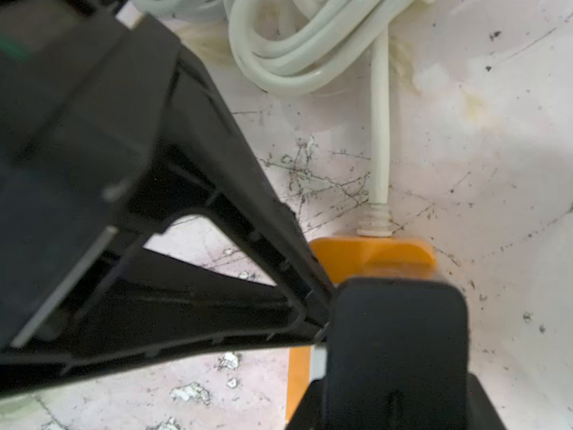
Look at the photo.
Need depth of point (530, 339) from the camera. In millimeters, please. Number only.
134

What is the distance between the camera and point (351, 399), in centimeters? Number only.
7.9

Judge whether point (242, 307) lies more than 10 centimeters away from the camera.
Yes.

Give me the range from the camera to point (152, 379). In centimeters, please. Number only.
19.7

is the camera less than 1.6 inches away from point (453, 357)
No.

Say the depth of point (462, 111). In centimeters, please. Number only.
14.5

